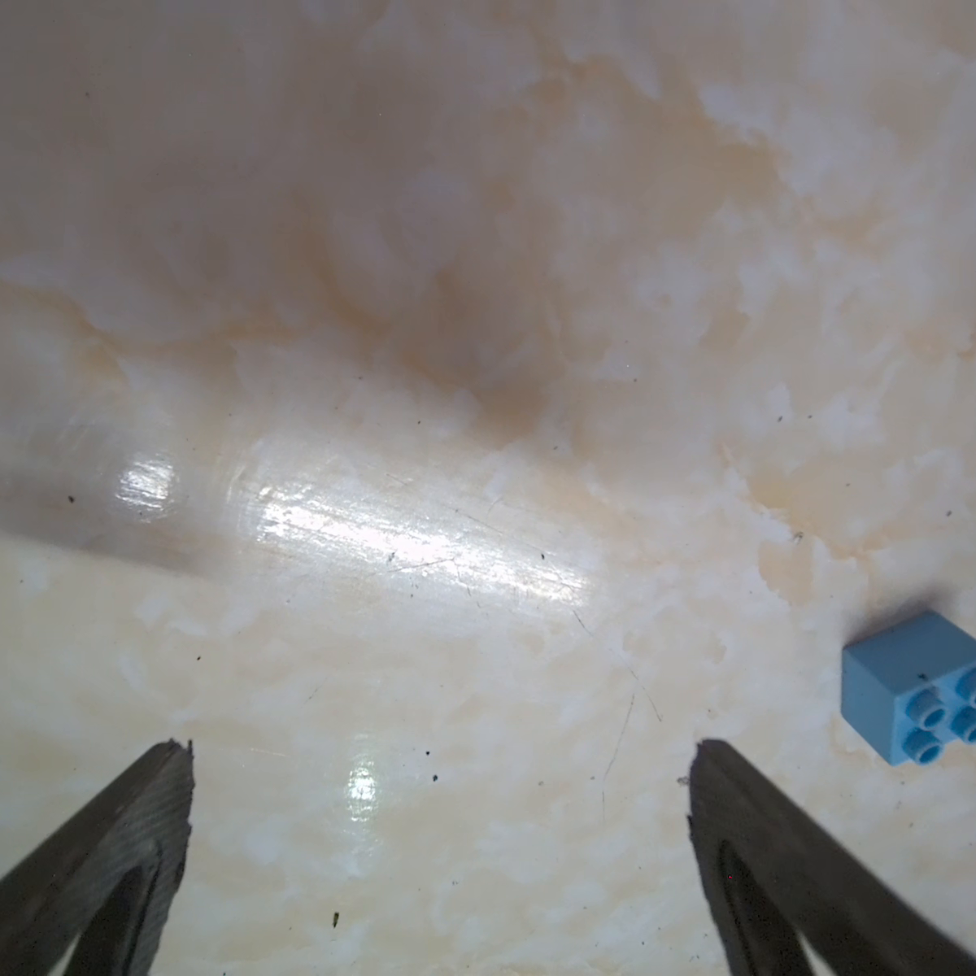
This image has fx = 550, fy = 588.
How much does the wrist need to advance for the fingertips to be even with the light blue brick at (924, 655)? Reply in plain English.

Roughly 5.9 centimetres.

Sideways adjustment for the light blue brick at (924, 655)? Reply in plain English.

14.6 centimetres right.

